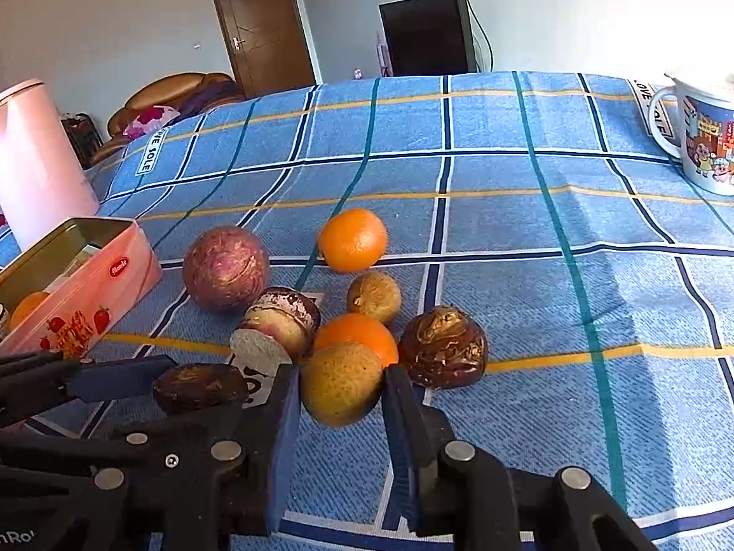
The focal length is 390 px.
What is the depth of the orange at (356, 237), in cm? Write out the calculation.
Actual size ≈ 3.8 cm
Endpoints: (325, 258), (382, 222)
Apparent size = sqrt((382 - 325)^2 + (258 - 222)^2) = 67 px
Depth = focal length * actual size / apparent size = 390 * 3.8 / 67 = 22.1 cm
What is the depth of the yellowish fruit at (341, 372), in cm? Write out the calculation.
Actual size ≈ 2.5 cm
Endpoints: (341, 342), (341, 425)
Apparent size = 425 - 342 = 83 px
Depth = focal length * actual size / apparent size = 390 * 2.5 / 83 = 11.7 cm
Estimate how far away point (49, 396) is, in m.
0.132
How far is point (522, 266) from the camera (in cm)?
19.8
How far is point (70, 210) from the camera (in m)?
0.418
